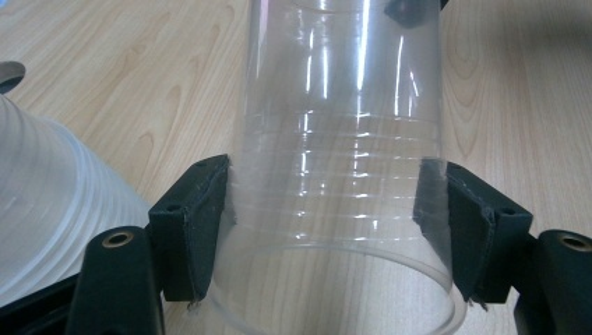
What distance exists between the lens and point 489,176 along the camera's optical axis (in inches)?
7.57

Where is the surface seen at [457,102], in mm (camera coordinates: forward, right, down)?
(225, 120, -49)

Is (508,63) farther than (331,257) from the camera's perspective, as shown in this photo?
Yes

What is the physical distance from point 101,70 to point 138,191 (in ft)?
0.457

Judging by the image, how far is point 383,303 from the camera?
15.6 cm

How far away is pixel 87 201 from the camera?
100 millimetres

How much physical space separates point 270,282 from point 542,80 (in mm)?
252

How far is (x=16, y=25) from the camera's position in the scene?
30.8 cm

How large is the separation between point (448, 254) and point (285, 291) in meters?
0.113

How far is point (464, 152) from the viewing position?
0.202 m

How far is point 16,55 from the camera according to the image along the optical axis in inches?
11.12

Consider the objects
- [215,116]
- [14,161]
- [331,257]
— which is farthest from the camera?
[215,116]

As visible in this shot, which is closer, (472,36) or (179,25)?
(472,36)

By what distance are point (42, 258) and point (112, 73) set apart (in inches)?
8.82

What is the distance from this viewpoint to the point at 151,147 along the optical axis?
217 mm

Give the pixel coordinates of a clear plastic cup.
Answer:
(335, 173)

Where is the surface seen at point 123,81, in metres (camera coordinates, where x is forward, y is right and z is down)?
(0.255, -0.146, -0.073)

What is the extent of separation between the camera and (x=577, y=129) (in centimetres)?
20.8
